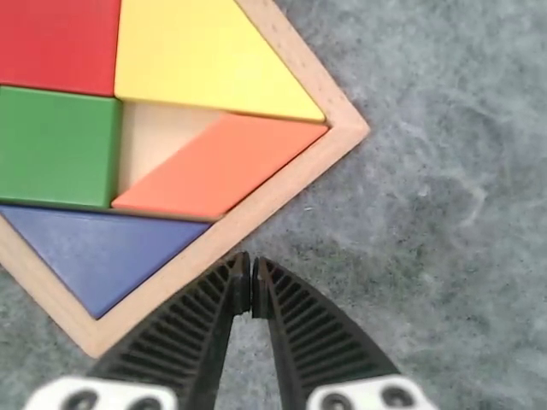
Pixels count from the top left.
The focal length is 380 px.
The surface at <38, 360> sits 5.3 inches from the camera.
The range from the camera to the surface at <156, 365> is 3.2 inches.
The surface at <317, 30> sits 5.4 inches from the camera.
From the viewpoint of this photo, the surface at <280, 311> is 4.0 inches away.
Judging by eye, the surface at <408, 161> is 5.6 inches from the camera.
The photo places the surface at <444, 37> at a depth of 5.5 inches.
The surface at <304, 41> lies at roughly 5.4 inches from the camera.
The surface at <38, 360> and the surface at <444, 37> sit about 7.3 inches from each other.
